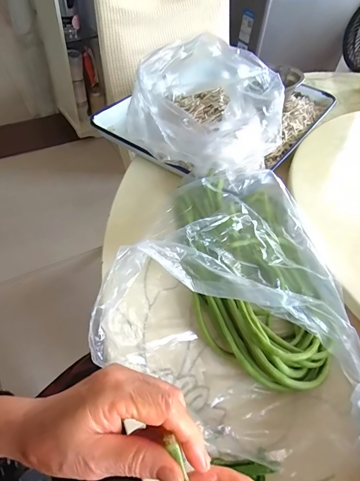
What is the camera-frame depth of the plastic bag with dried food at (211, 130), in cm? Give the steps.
Opposite edges: (127, 112), (283, 111)
True size parallel to the image plane ≈ 25.5 cm
Size in pixels = √((283 - 127)² + (112 - 111)²) = 156 px
Focal length ≈ 330 px
Distance from the camera = focal length · true size / size in pixels = 330 · 25.5 / 156 = 53.9 cm
